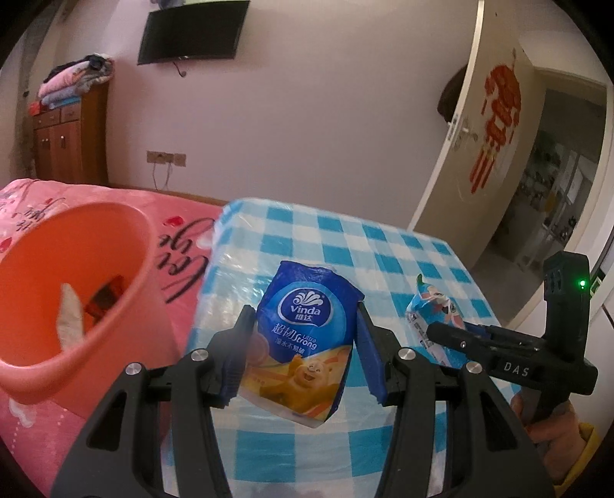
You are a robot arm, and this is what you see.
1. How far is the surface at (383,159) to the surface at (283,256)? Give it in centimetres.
129.1 cm
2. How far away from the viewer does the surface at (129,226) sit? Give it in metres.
0.196 m
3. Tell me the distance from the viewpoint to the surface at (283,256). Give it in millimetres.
393 mm
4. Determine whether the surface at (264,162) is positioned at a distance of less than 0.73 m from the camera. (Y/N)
N
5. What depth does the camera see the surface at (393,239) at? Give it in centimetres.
54.3 cm
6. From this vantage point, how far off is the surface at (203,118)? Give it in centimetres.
123.7 cm
